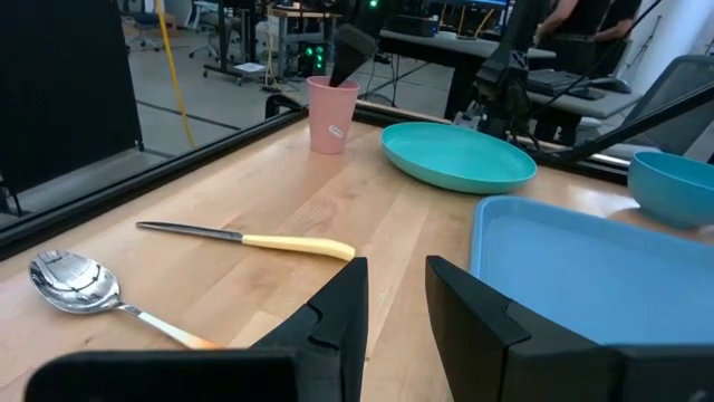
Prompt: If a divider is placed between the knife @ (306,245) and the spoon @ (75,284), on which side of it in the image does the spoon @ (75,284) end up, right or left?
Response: left

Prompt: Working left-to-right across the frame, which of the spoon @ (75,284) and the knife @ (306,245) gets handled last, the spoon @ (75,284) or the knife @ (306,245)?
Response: the knife

